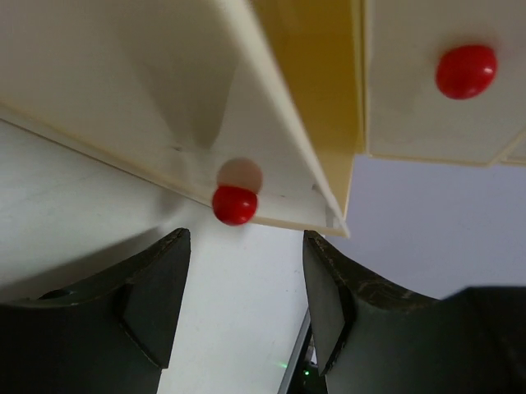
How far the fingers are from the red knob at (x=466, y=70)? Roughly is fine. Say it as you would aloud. one hundred six millimetres
